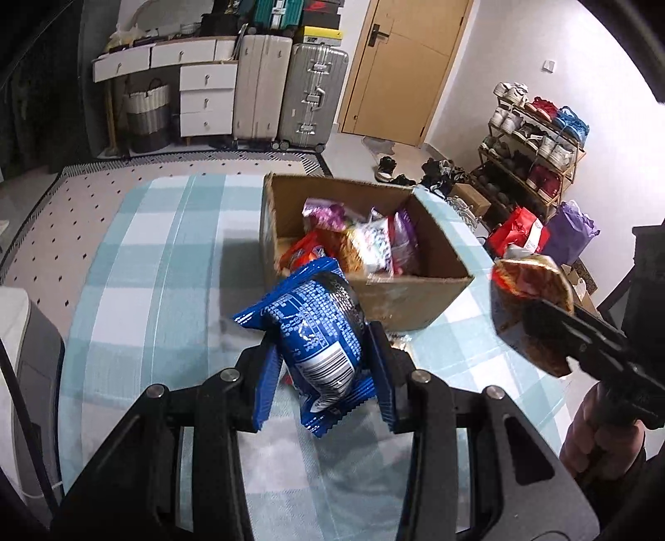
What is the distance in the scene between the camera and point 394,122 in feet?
7.001

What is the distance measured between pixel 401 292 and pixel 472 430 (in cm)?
15.9

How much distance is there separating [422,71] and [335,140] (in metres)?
1.114

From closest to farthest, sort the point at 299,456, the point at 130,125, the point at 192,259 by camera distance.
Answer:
the point at 299,456
the point at 192,259
the point at 130,125

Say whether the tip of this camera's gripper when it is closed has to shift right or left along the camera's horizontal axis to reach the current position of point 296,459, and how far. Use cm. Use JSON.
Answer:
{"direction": "left", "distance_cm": 2.7}

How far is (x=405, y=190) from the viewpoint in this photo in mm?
325

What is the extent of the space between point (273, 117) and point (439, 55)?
1.726 meters

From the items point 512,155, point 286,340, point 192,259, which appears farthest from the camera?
point 512,155

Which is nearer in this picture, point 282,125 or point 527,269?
point 527,269

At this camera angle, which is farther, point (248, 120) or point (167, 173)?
point (248, 120)

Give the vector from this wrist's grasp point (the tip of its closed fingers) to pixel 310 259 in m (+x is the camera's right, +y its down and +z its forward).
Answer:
(-0.016, -0.037, 0.115)

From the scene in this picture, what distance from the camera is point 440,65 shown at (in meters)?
1.708

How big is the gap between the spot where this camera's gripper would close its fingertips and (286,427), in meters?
0.139

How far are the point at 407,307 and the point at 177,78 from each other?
1.858 m

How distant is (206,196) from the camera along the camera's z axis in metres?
0.391

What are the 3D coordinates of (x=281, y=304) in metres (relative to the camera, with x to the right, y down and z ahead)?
(-0.019, 0.018, 0.104)

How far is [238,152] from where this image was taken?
144.9cm

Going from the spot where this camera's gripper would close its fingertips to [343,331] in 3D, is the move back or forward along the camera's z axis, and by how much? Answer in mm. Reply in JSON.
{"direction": "back", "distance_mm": 25}

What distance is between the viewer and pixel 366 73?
1.709 metres

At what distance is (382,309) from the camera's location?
0.233m

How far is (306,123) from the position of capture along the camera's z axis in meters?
1.466

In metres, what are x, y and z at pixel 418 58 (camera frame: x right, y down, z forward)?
(0.816, -1.807, 1.641)

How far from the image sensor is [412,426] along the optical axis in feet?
0.203

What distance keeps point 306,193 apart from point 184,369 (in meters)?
0.240

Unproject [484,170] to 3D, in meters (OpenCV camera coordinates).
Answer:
(1.170, -0.673, 1.547)

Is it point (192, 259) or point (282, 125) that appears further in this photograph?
point (282, 125)

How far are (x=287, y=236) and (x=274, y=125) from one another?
4.611ft
